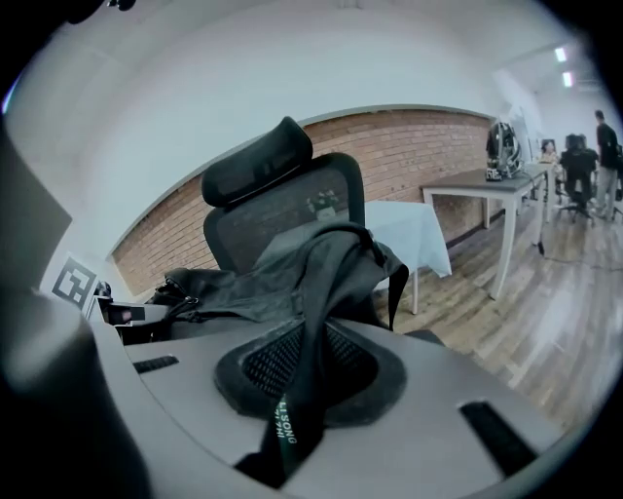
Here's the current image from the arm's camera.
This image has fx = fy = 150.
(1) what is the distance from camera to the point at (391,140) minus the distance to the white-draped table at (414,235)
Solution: about 38.1 centimetres
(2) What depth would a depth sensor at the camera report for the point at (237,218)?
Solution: about 41.0 centimetres
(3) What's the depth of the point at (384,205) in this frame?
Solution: about 79.0 centimetres
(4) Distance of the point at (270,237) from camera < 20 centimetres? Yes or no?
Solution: no
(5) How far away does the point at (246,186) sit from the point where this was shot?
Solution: about 37.3 centimetres
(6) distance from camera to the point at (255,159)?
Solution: about 34.2 centimetres
